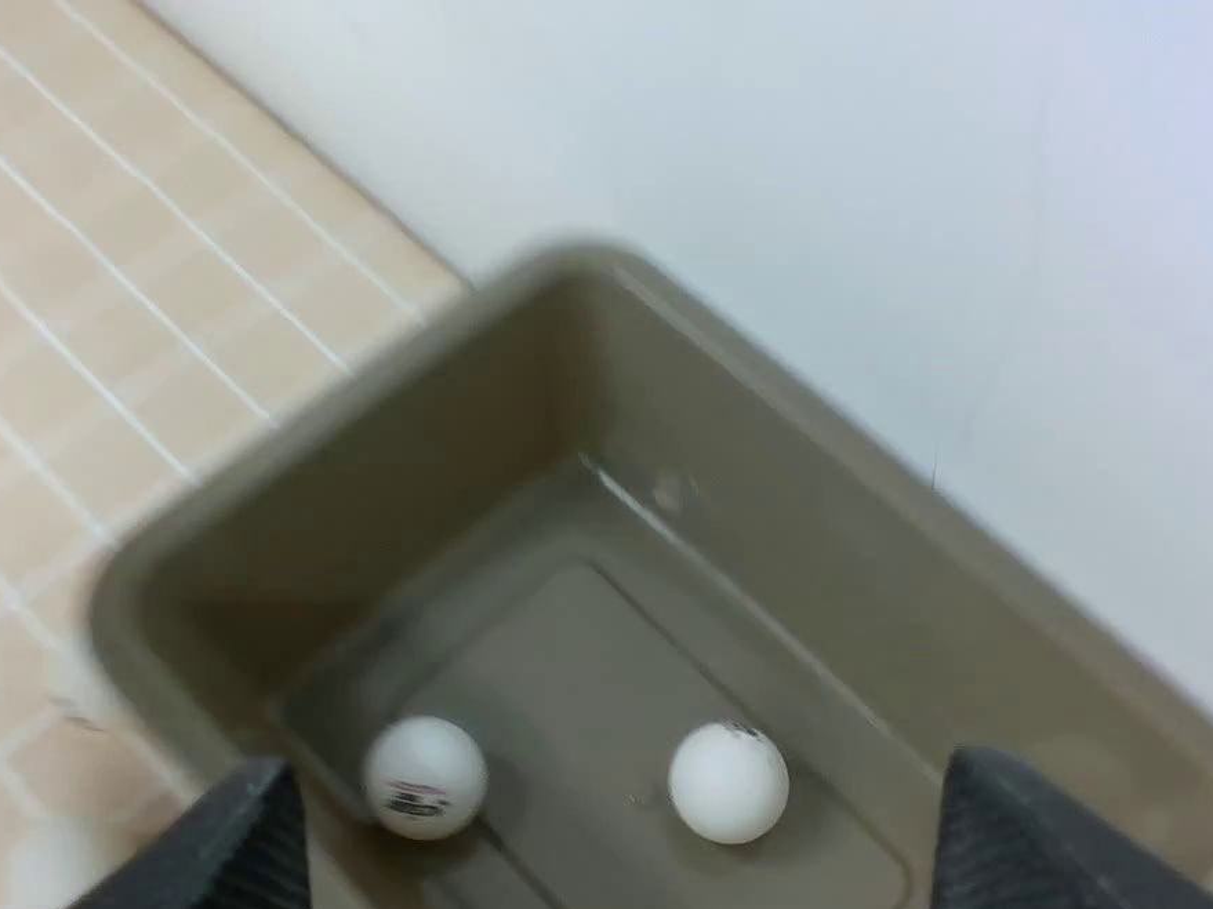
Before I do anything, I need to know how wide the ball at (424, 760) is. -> 4.0 centimeters
